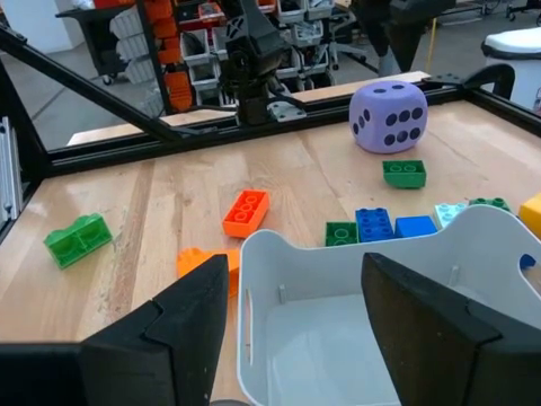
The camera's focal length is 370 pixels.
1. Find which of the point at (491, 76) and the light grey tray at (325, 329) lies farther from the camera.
point at (491, 76)
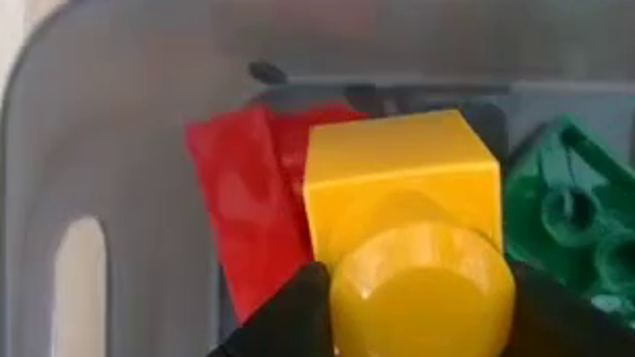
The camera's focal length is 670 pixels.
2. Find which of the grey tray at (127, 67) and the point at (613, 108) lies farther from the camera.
point at (613, 108)
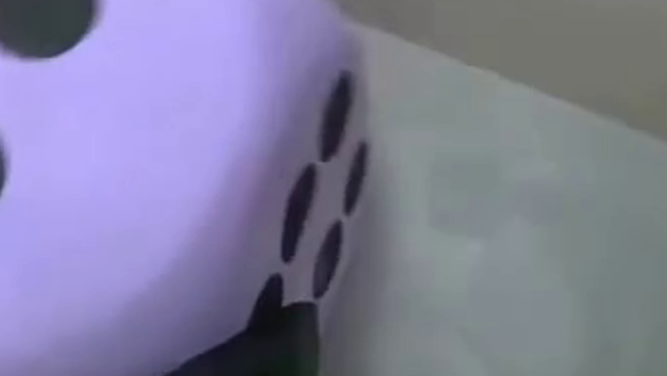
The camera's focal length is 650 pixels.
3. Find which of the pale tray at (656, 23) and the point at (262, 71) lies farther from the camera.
pale tray at (656, 23)
